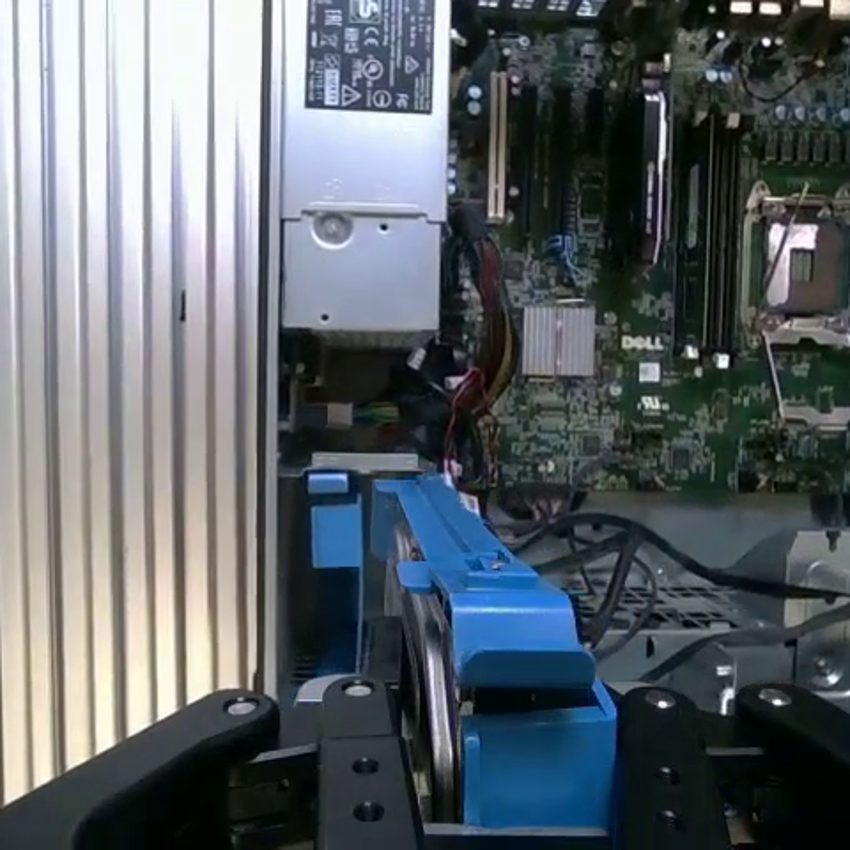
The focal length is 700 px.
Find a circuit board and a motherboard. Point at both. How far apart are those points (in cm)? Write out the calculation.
Circuit board: at (668, 415), depth ≈ 43.3 cm
Motherboard: at (707, 193), depth ≈ 42.2 cm
Gap in the image plane ≈ 13.7 cm
Depth gap = 43.3 - 42.2 = 1.1 cm
Straight-line distance = √(gap in the image plane² + depth gap²) = √(13.7² + 1.1²) = 13.7 cm
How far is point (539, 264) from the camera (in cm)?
42.3
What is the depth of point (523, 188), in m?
0.415
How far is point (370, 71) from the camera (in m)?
0.271
